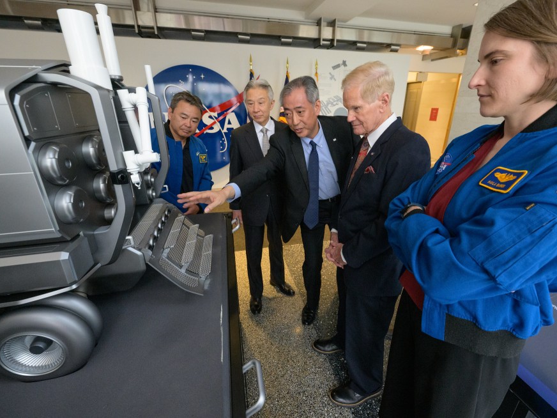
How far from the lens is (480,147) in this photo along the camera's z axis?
0.87 meters

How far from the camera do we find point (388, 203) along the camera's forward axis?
1226 millimetres

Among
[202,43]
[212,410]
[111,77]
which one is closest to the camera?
[212,410]

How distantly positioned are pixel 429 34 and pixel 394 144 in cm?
687

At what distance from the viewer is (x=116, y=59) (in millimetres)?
953

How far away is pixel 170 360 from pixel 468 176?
1.00m

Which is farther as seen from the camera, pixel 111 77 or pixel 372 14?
pixel 372 14

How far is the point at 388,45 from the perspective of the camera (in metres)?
5.92

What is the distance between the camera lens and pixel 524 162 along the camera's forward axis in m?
0.64

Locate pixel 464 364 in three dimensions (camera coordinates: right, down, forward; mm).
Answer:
(594, 496, 831)

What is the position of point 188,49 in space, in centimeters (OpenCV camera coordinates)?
(-152, -274, 471)

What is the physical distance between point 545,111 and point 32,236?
1307mm

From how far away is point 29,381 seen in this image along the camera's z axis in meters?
0.70

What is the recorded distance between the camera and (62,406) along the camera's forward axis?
63 centimetres

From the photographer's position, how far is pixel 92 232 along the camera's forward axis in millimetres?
807

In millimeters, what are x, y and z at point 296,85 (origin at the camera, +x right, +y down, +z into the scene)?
(118, -763, 1669)

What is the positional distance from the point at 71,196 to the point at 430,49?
26.9ft

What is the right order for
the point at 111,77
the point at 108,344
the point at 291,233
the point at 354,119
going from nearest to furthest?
the point at 108,344, the point at 111,77, the point at 354,119, the point at 291,233

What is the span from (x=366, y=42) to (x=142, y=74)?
449cm

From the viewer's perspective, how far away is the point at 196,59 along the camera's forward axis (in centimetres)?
478

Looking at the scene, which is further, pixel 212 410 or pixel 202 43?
pixel 202 43

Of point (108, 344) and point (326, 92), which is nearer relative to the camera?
point (108, 344)

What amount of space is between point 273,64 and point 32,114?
5.17 metres
